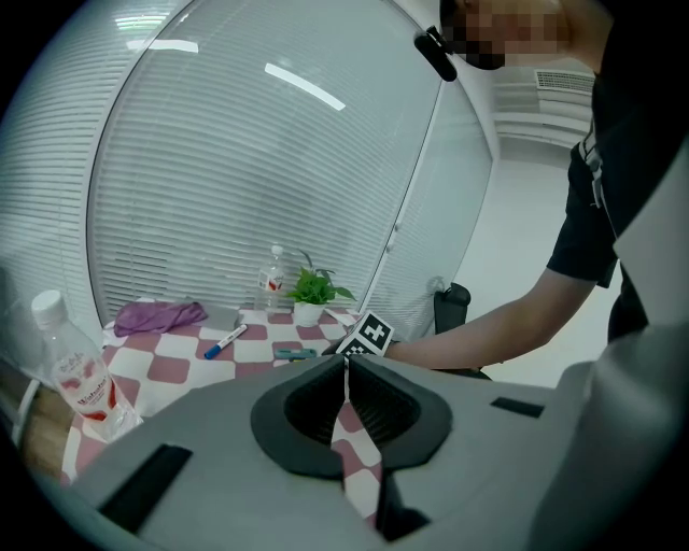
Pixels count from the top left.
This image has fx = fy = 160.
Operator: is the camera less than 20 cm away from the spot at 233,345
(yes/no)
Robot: no
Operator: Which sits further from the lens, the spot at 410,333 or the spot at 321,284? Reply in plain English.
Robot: It would be the spot at 410,333.
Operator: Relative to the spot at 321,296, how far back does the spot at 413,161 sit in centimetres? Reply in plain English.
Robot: Something like 15 cm.
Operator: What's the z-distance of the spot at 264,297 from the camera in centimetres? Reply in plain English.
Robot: Somewhere near 44 cm.
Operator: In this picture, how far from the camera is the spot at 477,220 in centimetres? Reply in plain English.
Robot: The depth is 134 cm.
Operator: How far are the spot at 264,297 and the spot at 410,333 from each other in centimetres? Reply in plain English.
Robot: Roughly 134 cm in a straight line.
